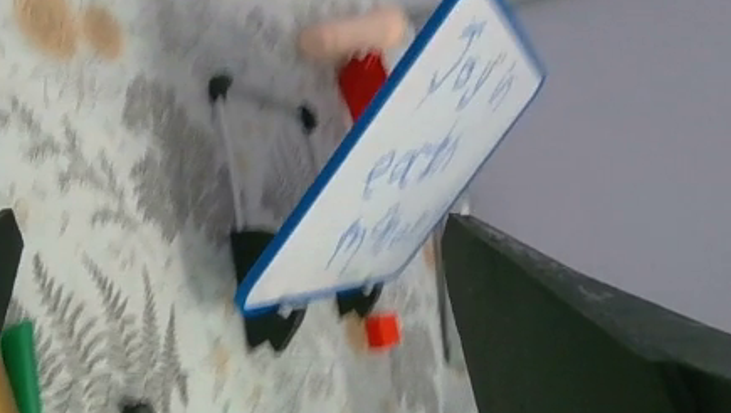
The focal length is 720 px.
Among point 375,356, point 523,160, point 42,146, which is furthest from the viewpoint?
point 523,160

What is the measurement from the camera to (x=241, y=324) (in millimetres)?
419

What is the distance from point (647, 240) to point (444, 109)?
57.0cm

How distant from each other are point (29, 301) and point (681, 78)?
87.6cm

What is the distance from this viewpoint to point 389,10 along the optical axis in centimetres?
76.1

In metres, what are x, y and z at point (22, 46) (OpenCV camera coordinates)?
(-0.145, -0.068, 0.283)

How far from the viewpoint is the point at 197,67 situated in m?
0.426

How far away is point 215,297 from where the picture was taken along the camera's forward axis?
1.303 ft

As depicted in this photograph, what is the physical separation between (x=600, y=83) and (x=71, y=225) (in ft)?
2.699

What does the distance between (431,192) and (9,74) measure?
1.092 feet

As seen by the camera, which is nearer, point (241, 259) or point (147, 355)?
point (147, 355)

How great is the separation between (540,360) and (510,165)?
2.963 feet

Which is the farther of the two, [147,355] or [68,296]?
[147,355]

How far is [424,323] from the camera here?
77.9 centimetres

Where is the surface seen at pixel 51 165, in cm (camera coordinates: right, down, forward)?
(-13.3, -1.7, 29.0)

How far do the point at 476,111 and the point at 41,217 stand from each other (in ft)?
0.998

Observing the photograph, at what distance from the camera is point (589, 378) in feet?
0.310

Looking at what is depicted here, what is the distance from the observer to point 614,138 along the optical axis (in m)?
0.960

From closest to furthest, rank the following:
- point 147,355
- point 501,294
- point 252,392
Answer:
point 501,294
point 147,355
point 252,392

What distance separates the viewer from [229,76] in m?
0.450

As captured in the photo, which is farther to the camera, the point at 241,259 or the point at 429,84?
the point at 241,259

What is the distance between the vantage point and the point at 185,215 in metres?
0.384

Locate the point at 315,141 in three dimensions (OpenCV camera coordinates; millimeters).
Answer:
(-43, -53, 593)
